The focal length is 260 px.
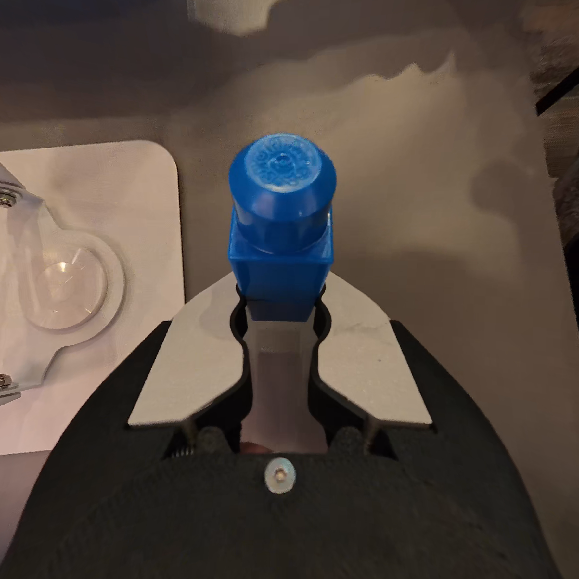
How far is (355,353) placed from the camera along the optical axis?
80mm

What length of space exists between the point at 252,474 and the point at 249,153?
68 millimetres

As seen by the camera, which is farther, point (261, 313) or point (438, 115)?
point (438, 115)

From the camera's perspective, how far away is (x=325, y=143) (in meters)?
0.21

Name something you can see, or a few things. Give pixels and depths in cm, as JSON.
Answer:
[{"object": "grey table", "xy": [409, 217], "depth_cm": 21.0}]

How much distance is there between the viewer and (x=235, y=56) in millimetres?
221

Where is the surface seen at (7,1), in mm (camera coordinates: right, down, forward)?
(-242, -247, 221)

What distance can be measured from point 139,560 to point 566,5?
2116mm

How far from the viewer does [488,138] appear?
219mm

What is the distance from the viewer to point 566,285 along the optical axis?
0.21m

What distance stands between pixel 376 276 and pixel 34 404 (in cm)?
26.7

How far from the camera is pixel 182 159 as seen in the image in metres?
0.21

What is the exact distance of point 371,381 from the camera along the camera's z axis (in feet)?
0.23

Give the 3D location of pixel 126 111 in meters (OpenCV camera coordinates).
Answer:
(-0.134, -0.145, 0.213)

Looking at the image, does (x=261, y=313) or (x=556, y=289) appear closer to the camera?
(x=261, y=313)

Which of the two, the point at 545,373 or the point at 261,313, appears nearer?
the point at 261,313

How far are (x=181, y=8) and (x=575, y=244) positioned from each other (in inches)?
16.62

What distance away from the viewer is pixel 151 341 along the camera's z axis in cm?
8.2
